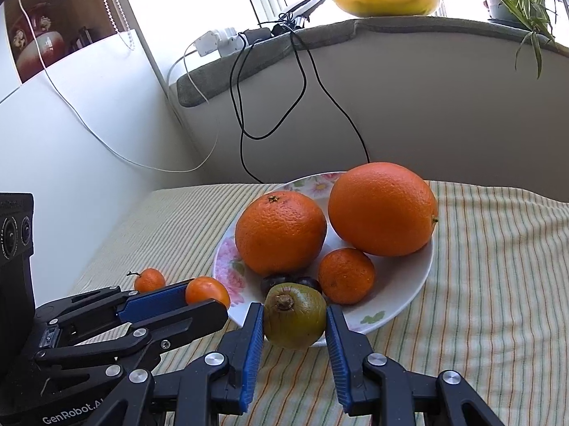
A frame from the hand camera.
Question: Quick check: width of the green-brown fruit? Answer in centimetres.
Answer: roughly 2.9 centimetres

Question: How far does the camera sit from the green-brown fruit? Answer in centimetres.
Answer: roughly 10.6 centimetres

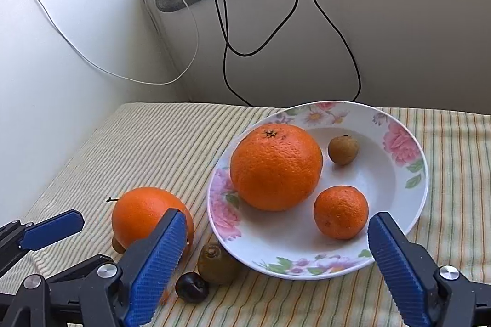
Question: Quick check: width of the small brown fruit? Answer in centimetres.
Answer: roughly 2.6 centimetres

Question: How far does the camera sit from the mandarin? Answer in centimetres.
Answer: roughly 18.0 centimetres

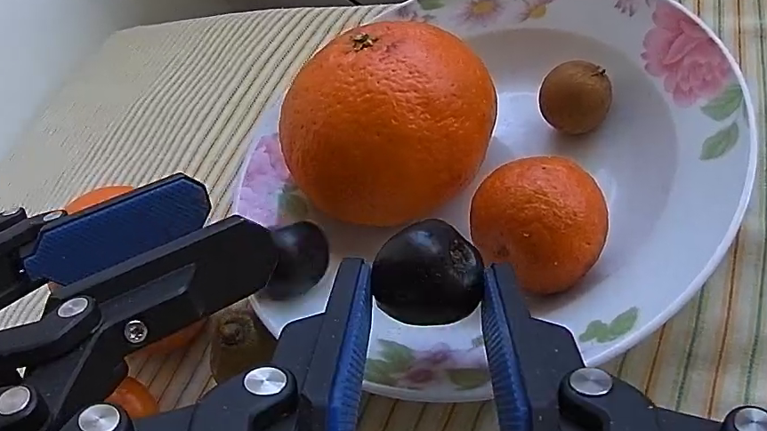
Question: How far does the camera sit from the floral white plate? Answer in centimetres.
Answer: roughly 14.1 centimetres

